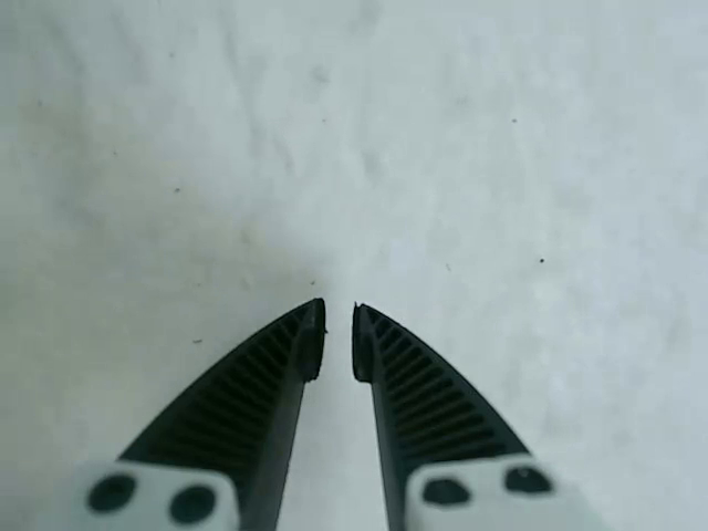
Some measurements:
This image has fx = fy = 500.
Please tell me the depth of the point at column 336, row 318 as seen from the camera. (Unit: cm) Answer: About 14.3 cm.
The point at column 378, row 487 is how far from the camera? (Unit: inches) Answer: 5.8 in or so.
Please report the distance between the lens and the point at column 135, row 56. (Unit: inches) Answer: Looks like 5.3 in.
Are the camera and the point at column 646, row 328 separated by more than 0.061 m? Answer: yep
